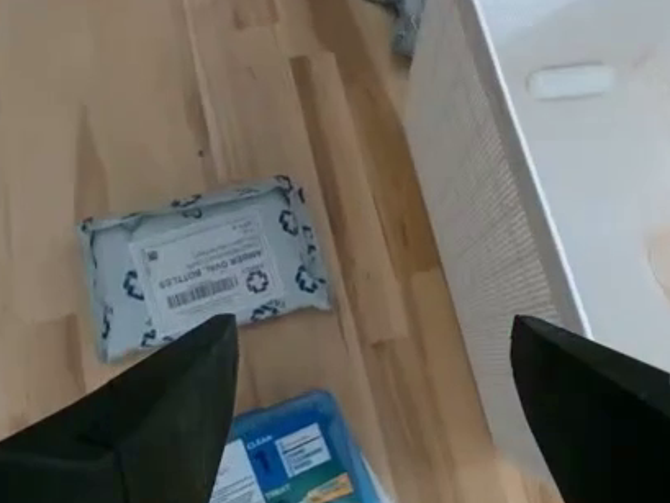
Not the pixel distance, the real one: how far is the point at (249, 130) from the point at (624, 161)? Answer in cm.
36
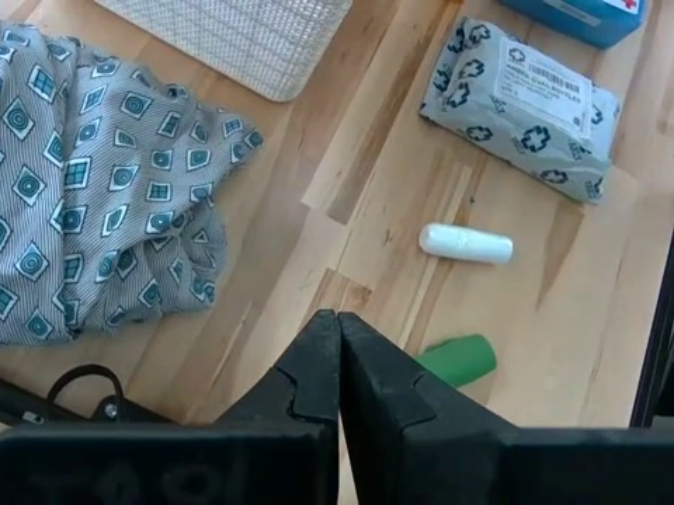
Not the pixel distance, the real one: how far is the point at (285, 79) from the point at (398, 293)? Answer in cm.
20
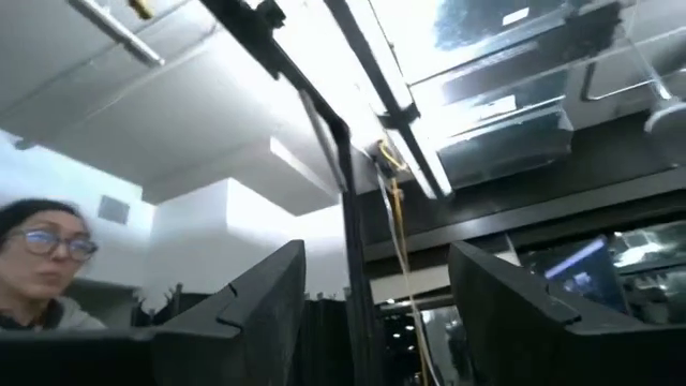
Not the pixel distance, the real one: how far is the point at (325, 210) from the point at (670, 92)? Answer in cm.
364
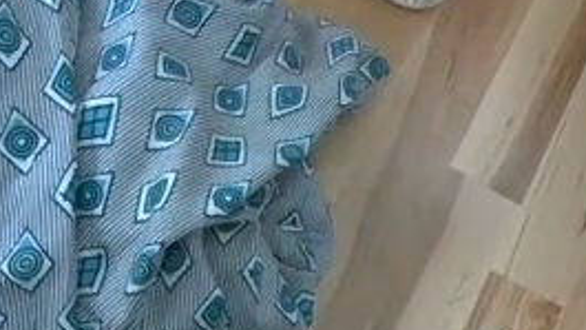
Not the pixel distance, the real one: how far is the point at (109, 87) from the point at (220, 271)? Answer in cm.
8
